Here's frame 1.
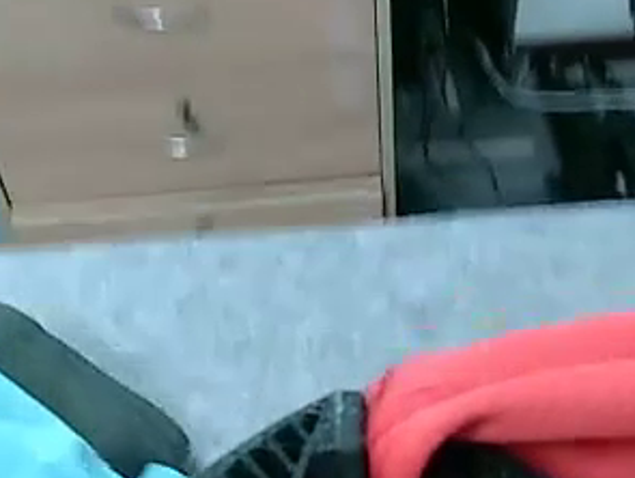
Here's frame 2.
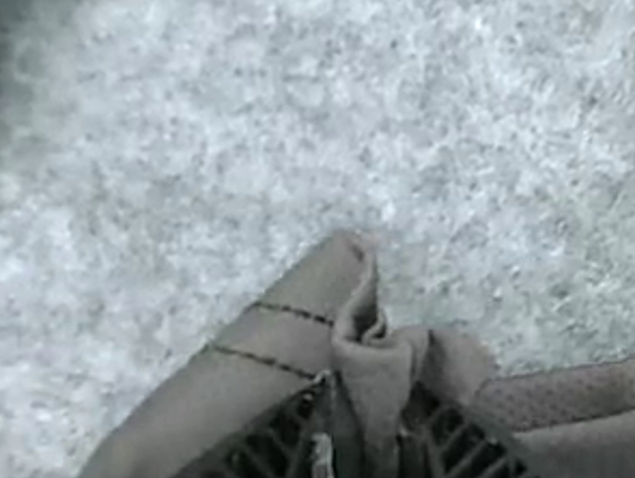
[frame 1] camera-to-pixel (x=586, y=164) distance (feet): 5
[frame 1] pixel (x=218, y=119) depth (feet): 4
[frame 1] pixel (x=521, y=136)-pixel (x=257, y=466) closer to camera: pixel (x=257, y=466)
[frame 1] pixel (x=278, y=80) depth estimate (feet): 4
